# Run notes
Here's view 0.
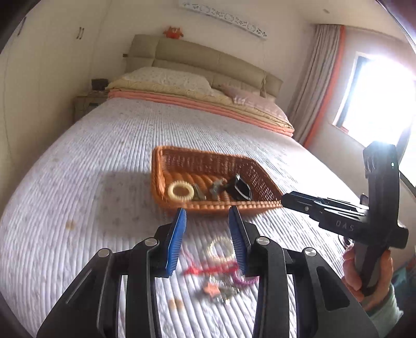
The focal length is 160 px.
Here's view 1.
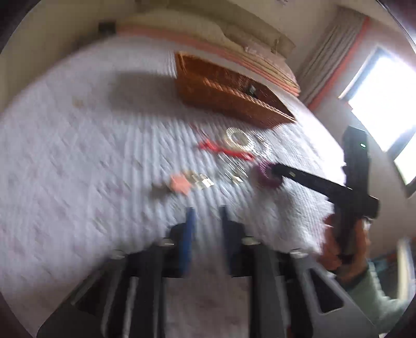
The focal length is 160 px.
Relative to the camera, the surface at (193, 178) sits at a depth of 17.2 cm.
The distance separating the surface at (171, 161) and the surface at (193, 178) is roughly 3.1 cm.
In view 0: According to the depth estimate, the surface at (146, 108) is 80.0 cm from the camera.
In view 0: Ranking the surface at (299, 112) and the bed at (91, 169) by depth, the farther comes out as the surface at (299, 112).
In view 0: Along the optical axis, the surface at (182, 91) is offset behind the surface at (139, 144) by 59.1 cm.
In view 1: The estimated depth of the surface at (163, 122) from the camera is 20.7 cm.
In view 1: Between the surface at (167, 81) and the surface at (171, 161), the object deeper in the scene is the surface at (167, 81).
